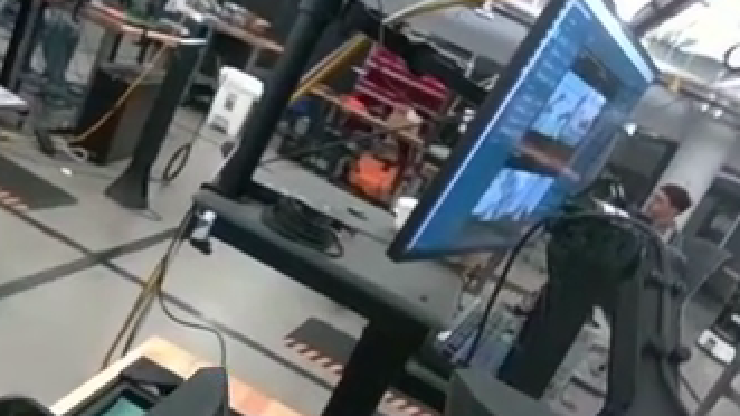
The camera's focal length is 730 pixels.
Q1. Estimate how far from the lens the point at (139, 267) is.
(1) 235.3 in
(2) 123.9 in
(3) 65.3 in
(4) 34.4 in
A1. (2)

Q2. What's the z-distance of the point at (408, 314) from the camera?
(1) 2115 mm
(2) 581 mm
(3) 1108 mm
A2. (3)

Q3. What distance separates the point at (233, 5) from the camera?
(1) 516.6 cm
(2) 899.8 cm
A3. (1)

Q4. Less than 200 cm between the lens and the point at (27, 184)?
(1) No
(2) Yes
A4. (1)

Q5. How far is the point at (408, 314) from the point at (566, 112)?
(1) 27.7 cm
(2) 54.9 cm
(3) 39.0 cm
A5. (3)

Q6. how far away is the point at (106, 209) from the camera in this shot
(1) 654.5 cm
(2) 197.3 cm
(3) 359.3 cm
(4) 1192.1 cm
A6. (3)

